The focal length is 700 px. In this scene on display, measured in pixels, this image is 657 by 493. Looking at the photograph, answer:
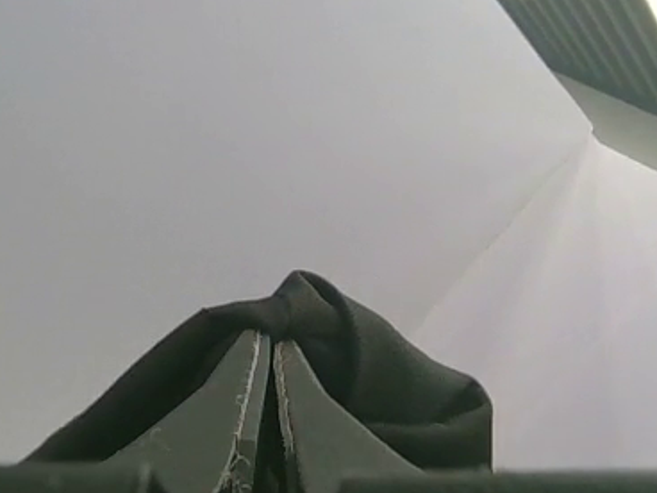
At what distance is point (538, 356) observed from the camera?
3.326ft

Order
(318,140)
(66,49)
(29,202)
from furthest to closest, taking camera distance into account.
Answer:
(318,140), (29,202), (66,49)

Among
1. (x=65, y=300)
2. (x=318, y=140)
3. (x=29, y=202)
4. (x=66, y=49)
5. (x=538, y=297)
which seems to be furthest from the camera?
(x=538, y=297)

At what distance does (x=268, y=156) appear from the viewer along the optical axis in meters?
0.88

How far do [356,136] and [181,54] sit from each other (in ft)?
0.87

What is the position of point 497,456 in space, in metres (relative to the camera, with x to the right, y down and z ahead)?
(0.233, 0.292, 0.985)

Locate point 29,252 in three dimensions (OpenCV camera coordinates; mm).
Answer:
(-346, 7, 786)

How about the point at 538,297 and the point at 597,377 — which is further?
the point at 538,297

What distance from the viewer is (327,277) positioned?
102.4cm

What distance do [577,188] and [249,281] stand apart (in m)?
0.52

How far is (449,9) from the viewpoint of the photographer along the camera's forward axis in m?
0.91

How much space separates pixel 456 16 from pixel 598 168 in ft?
1.13

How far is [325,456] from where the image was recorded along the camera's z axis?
8.1cm

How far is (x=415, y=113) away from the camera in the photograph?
956mm

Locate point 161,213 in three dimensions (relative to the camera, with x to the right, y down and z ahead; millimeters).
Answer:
(-205, -40, 846)

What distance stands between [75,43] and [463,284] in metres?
0.70

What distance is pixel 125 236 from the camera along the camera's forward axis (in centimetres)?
83.8

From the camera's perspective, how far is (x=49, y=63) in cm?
69.9

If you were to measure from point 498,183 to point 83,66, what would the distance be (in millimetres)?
648

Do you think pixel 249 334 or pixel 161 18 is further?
pixel 161 18

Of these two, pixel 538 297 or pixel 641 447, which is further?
pixel 538 297

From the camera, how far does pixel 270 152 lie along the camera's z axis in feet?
2.88

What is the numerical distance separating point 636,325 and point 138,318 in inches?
25.76
